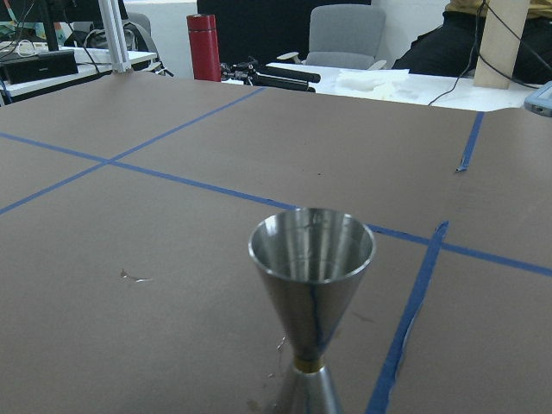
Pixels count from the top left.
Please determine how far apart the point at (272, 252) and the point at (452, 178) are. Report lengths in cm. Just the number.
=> 35.0
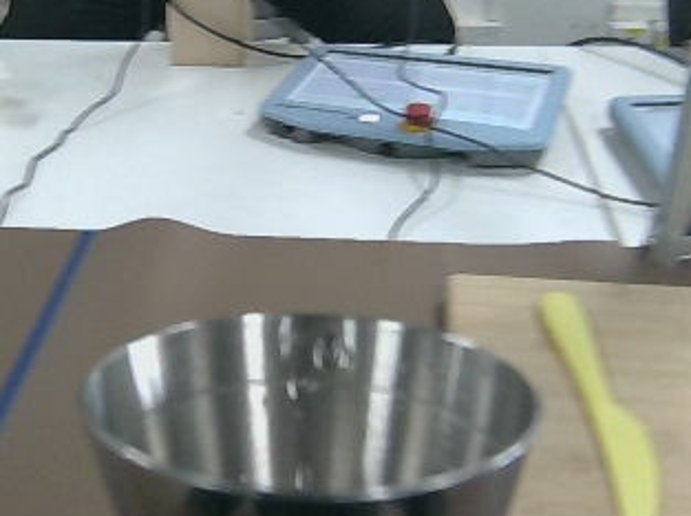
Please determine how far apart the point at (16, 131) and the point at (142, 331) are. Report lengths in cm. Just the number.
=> 57.2
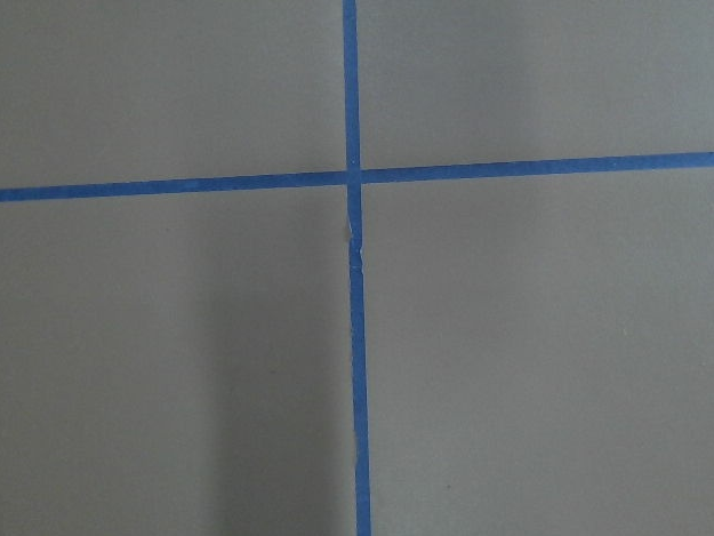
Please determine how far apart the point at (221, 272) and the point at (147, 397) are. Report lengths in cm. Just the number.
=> 10.6
